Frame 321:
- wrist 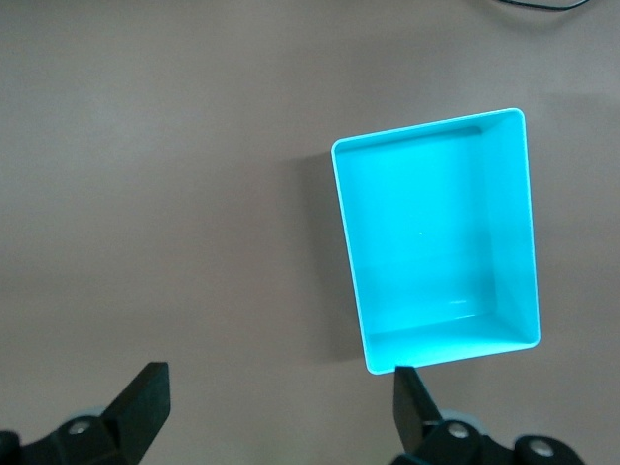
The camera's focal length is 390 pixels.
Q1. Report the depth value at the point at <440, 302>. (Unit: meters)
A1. The point at <440, 302> sits about 0.615 m away.

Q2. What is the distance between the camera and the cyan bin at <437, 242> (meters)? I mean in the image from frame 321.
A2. About 0.598 m.

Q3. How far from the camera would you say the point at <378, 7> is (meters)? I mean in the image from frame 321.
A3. Close to 0.538 m.

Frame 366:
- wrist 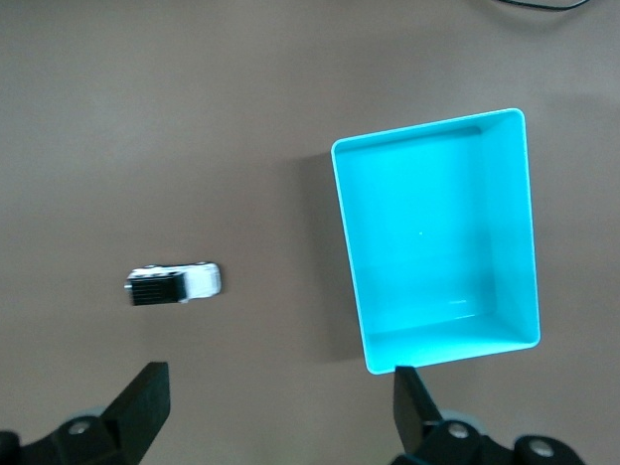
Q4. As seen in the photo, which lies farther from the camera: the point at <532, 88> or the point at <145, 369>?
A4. It's the point at <532, 88>.

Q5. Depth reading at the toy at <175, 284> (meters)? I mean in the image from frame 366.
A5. Looks like 0.560 m.

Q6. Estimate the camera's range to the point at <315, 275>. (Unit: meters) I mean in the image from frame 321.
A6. Maybe 0.604 m.

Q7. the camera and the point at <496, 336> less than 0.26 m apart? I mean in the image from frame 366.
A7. No

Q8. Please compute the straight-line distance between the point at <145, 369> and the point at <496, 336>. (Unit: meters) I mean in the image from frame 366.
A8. It's about 0.541 m.

